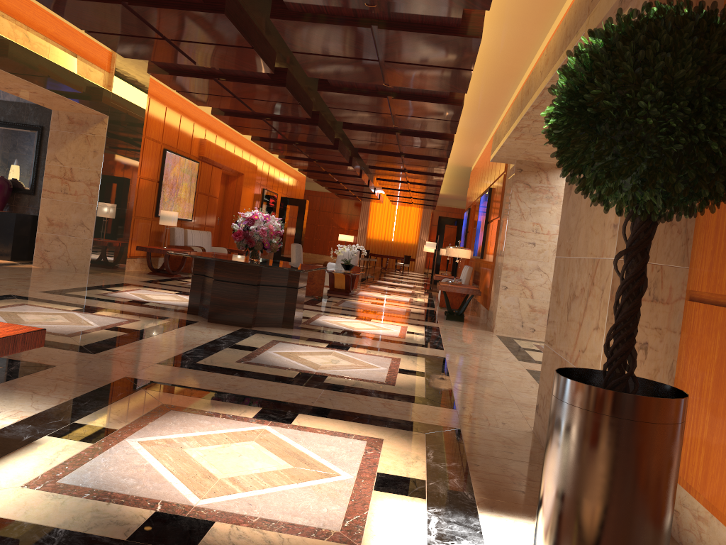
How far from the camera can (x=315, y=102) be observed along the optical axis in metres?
14.3

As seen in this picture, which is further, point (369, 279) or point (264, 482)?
point (369, 279)

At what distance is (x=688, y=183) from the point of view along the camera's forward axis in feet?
5.86

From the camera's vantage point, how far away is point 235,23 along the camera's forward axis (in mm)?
6859

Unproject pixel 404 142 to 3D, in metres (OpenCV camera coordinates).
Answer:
(0.85, -2.14, 12.87)

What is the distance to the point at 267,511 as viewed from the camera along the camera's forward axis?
2.52 meters

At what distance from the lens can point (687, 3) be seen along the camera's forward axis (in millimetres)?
1775

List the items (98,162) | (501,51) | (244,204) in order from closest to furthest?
(501,51) < (98,162) < (244,204)

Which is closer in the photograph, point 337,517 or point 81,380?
point 337,517

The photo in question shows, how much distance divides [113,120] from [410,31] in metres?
6.74

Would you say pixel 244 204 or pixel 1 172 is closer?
pixel 1 172

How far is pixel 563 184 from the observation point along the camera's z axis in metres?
9.77

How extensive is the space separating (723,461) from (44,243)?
36.1 feet

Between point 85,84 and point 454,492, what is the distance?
30.5 feet

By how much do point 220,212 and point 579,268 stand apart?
15.9 metres

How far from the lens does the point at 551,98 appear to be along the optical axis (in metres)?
6.07

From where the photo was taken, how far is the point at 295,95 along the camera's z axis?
10.0 m

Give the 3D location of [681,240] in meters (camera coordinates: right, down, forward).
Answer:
(1.49, -0.03, 2.94)

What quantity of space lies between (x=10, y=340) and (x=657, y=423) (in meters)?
2.49

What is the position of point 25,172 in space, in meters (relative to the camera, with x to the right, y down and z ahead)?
(-6.48, -1.43, 12.04)

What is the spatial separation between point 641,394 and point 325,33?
5.51m

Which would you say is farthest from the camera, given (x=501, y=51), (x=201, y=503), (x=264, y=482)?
(x=501, y=51)

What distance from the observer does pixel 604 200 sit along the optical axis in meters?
2.03
